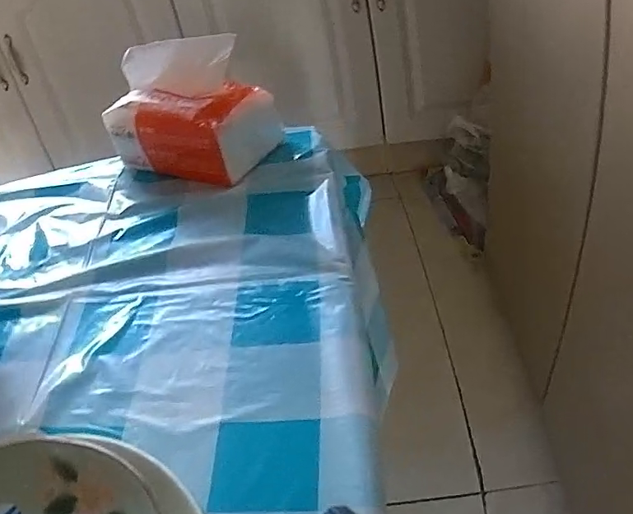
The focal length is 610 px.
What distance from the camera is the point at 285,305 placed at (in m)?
0.374

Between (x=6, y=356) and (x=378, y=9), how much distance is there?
1.090 m

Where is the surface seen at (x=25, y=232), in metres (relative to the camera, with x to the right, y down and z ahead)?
(-0.246, -0.028, 0.486)

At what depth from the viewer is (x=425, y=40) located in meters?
1.264

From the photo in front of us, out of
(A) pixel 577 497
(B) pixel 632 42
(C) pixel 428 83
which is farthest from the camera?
(C) pixel 428 83

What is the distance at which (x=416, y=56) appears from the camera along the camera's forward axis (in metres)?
1.288

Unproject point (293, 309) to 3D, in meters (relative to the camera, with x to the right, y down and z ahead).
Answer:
(-0.014, 0.032, 0.371)

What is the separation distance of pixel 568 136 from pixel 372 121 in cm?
72.3

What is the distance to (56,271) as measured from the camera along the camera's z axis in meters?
0.433

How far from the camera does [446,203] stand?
51.49 inches

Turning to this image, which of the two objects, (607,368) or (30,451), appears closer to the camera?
(30,451)

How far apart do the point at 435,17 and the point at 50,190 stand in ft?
3.193

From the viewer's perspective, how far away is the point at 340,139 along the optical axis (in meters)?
1.406

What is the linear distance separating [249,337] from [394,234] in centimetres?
98.8

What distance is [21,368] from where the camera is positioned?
35.5 centimetres

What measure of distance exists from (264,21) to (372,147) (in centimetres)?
38.5

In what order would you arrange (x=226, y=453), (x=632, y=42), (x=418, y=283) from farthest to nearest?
(x=418, y=283) > (x=632, y=42) > (x=226, y=453)

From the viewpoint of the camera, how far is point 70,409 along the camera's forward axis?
1.059ft

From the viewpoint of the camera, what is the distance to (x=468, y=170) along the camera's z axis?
3.829ft

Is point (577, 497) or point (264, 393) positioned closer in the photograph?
point (264, 393)

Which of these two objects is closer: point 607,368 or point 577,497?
point 607,368

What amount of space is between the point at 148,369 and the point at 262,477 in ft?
0.345

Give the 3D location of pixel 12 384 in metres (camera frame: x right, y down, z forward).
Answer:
(-0.188, 0.076, 0.343)
